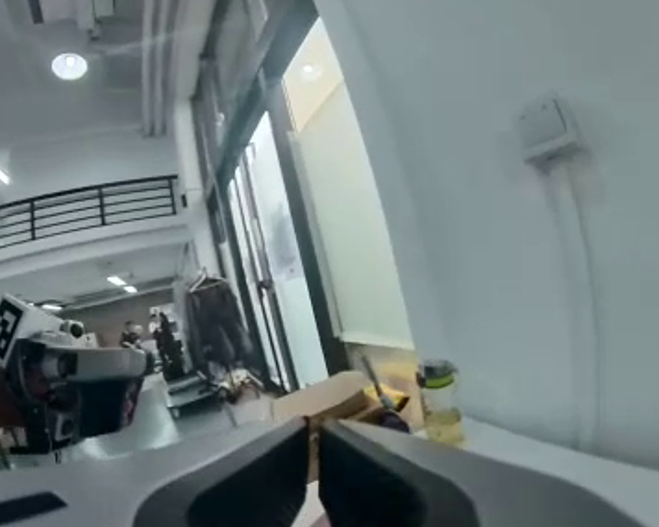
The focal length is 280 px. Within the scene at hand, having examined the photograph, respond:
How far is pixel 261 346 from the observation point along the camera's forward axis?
2829mm

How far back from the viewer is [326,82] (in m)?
1.298

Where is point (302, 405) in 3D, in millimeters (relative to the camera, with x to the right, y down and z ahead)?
(-72, 390, 708)

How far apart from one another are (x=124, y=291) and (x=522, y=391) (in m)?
5.863

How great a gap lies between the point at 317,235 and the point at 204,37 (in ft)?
11.570

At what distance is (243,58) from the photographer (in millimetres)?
2236

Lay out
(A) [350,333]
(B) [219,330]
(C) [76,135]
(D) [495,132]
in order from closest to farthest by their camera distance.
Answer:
(D) [495,132] < (A) [350,333] < (B) [219,330] < (C) [76,135]

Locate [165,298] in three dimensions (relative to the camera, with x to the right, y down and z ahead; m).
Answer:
(-3.182, 0.657, 4.924)

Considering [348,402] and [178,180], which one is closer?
[348,402]

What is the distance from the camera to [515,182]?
406 millimetres

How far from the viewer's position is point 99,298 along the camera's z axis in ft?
13.890

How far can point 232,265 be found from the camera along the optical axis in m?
3.228

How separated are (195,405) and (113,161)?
4293 mm

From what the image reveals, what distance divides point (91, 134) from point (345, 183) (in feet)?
17.152

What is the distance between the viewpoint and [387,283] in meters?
1.172

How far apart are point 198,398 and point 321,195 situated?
2.582 m

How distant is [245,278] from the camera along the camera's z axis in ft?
9.428

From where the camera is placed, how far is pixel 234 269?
2.936m

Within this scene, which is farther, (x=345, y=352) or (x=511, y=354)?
(x=345, y=352)

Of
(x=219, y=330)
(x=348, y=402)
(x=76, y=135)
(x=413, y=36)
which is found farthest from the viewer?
(x=76, y=135)

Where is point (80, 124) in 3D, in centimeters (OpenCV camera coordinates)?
(-416.7, -243.2, 352.9)

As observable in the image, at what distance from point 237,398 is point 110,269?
3.624 meters

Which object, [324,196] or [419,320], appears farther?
[324,196]
